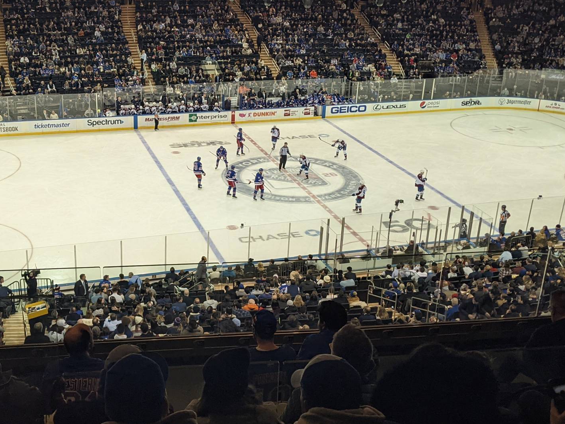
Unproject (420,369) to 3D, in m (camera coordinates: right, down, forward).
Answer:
(0.73, 0.84, 3.91)

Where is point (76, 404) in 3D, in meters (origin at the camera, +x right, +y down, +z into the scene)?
(-1.14, 1.06, 3.94)

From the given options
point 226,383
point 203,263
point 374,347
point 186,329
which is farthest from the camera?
point 203,263

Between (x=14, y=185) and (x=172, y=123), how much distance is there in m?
11.0

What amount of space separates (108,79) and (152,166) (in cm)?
1031

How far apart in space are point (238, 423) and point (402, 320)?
9192 mm

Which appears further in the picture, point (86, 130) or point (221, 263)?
point (86, 130)

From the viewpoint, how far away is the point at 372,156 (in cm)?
3104

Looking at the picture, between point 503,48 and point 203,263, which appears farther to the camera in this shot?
point 503,48

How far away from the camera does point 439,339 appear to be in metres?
7.22

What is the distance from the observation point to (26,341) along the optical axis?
10.1 meters

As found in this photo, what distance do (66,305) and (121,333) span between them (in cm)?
306

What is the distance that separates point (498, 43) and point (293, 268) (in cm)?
3475

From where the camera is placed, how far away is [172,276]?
1570 cm

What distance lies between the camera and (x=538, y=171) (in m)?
29.6

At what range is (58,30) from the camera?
127 ft

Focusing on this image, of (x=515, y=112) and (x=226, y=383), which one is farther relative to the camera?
(x=515, y=112)

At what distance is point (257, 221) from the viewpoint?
23.0 metres

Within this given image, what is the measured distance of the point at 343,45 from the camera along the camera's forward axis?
142 feet

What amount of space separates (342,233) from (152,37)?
2538 centimetres

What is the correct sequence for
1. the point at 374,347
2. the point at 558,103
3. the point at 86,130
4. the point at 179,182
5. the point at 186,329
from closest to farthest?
the point at 374,347
the point at 186,329
the point at 179,182
the point at 86,130
the point at 558,103

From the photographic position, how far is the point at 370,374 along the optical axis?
4.86m

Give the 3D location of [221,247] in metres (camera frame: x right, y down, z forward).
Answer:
(-1.67, 0.96, 19.64)
